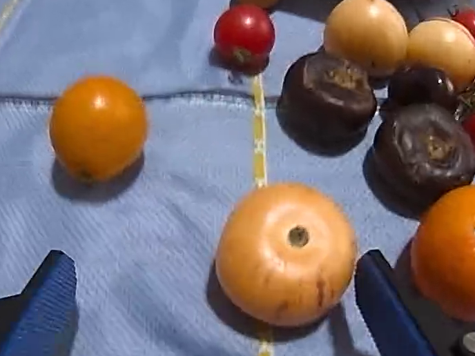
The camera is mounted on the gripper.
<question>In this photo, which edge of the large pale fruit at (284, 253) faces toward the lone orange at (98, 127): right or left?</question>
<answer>Left.</answer>
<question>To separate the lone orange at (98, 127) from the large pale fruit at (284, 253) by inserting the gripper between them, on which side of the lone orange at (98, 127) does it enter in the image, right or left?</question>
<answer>Right.</answer>
